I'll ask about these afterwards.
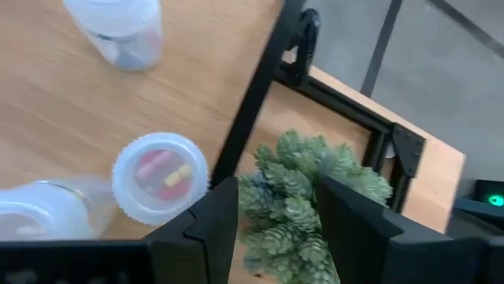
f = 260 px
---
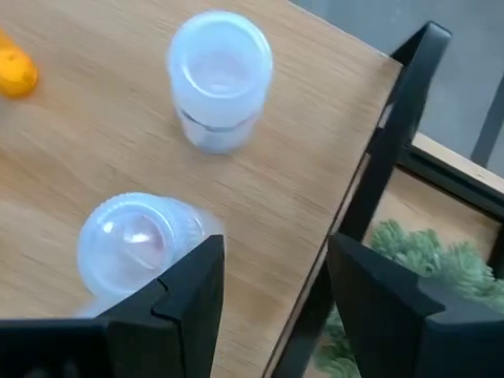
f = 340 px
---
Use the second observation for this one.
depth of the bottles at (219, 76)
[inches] 4.3 inches
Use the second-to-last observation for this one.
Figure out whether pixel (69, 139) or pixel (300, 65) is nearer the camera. pixel (69, 139)
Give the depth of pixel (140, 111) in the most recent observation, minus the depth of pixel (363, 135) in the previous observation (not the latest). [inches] -7.4 inches
